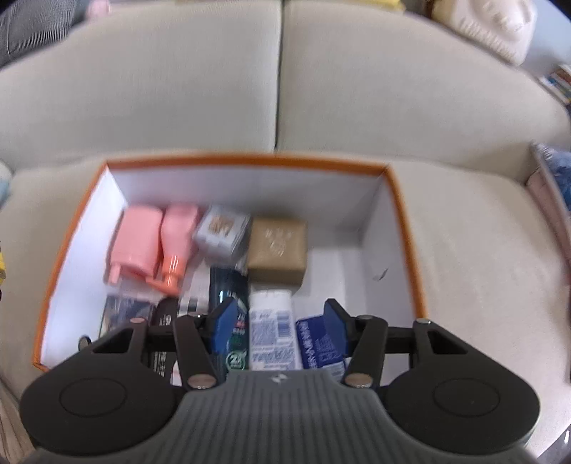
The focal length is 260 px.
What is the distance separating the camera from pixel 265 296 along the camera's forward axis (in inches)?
10.11

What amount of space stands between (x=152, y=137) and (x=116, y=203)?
0.856 feet

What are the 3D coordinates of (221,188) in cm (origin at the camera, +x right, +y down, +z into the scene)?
(-6.0, -5.5, 28.6)

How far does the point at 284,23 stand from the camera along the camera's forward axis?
1.136 ft

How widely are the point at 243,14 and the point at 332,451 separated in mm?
521

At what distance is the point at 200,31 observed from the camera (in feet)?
1.125

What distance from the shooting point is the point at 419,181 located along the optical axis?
1.345 feet

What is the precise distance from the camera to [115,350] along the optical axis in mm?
70

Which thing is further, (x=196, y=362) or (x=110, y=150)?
(x=110, y=150)

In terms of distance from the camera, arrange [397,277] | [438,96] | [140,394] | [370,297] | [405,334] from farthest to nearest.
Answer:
[438,96], [370,297], [397,277], [405,334], [140,394]

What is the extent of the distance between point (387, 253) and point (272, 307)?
0.123 meters

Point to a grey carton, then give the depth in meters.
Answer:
(221, 232), 0.273 meters

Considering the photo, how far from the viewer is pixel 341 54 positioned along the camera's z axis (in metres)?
0.369

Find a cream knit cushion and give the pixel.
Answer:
(492, 25)

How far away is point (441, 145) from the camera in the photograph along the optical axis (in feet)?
1.484

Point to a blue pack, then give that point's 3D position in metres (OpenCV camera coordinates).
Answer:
[314,338], at (0.037, 0.098, 0.244)

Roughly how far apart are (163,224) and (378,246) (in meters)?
0.233

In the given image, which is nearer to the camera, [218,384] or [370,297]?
[218,384]

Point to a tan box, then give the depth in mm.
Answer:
(278, 250), 264 mm

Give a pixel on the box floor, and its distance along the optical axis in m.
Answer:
[357,278], 0.298 m

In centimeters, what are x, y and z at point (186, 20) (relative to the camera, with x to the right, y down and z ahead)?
(-15.8, -38.3, 32.7)

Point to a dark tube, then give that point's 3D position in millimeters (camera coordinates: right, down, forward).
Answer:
(232, 285), at (-43, 47, 258)

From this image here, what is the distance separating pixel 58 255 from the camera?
0.596 feet
